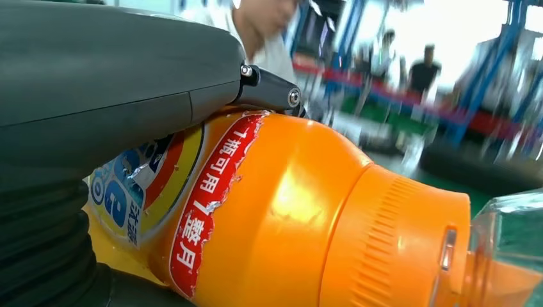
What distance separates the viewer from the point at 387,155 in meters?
0.83

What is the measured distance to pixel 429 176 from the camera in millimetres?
764
